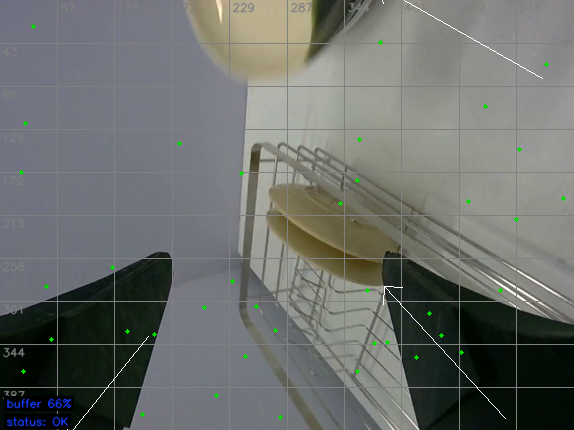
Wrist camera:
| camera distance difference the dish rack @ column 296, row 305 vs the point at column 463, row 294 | 523 millimetres |
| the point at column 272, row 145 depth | 565 millimetres |
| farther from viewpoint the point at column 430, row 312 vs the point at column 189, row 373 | The point at column 189, row 373 |
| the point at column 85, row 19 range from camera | 470 millimetres |
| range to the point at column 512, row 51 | 271 millimetres |
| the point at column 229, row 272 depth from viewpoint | 800 millimetres |
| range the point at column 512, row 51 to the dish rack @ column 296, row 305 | 476 millimetres |
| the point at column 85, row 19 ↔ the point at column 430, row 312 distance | 572 millimetres |
